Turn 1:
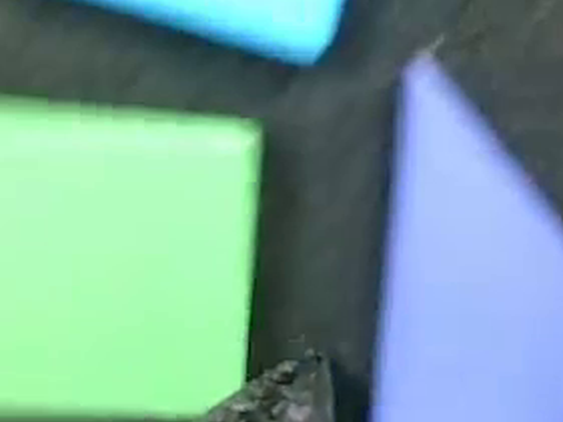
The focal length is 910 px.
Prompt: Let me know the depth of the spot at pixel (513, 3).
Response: 4.3 inches

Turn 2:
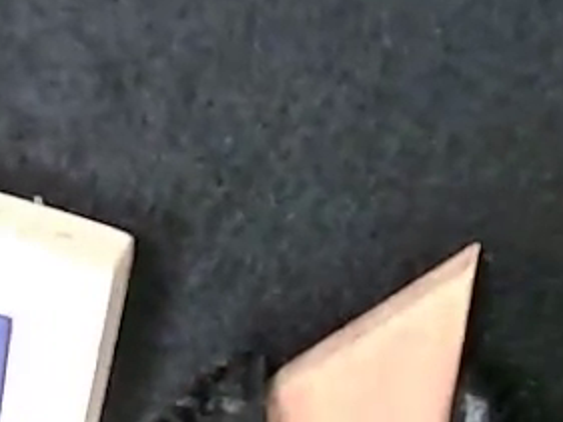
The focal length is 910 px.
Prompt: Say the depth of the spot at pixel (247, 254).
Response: 4.6 inches

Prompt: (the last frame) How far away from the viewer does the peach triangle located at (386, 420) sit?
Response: 4.7 inches

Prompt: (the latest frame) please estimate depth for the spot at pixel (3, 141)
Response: 4.5 inches

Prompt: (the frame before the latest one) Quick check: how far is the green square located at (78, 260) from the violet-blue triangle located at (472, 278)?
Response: 1.9 inches

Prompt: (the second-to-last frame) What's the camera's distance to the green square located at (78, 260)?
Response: 4.3 inches

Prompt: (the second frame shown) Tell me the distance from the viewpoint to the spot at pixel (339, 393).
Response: 4.6 inches

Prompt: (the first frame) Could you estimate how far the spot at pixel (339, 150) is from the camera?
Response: 4.4 inches

